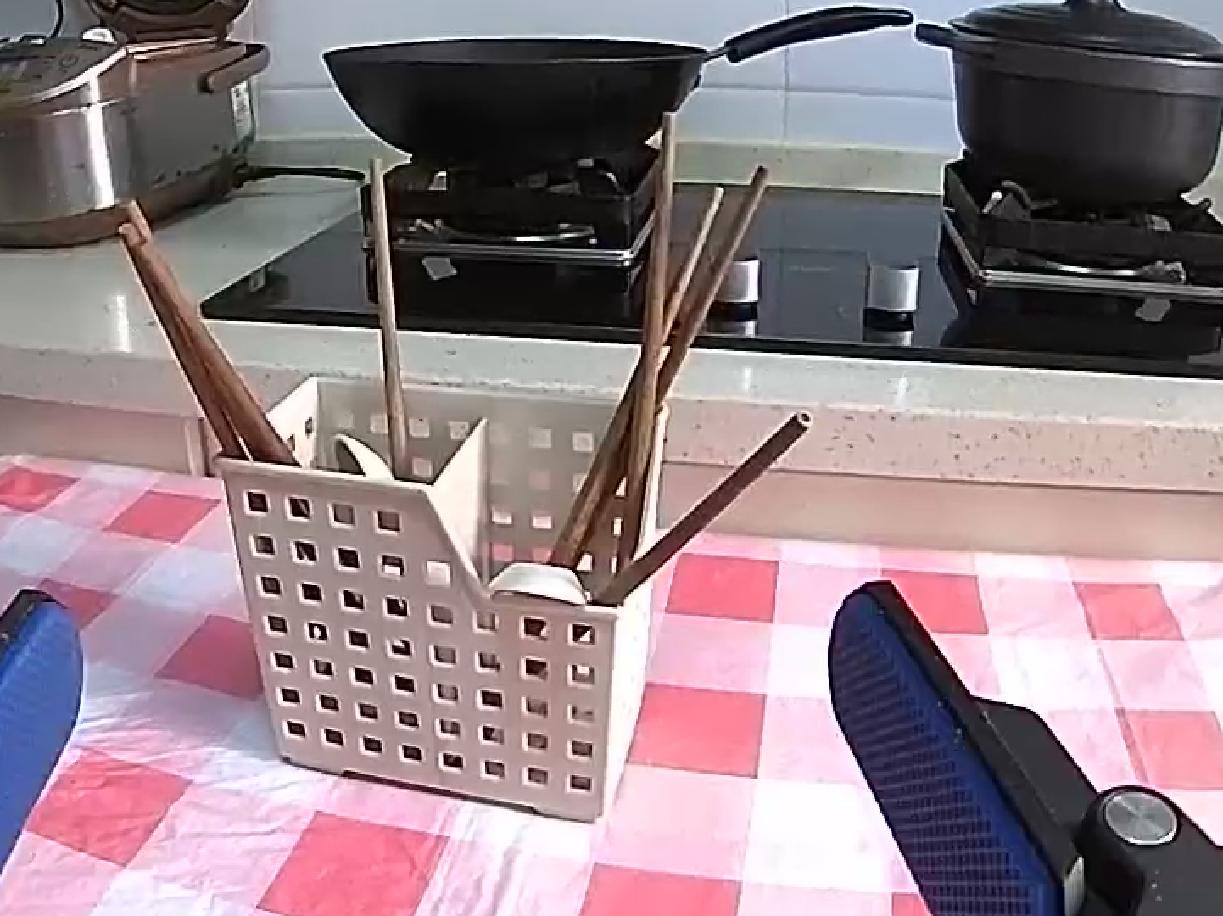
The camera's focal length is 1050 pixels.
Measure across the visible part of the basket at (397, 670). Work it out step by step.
Physical size ~ 16.0 cm
Edge pixels: (413, 787), (448, 395)
Size in pixels = sqrt((448 - 413)**2 + (787 - 395)**2) = 394 px
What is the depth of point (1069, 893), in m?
0.067
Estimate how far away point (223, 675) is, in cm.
47.6
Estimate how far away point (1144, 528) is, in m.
0.492
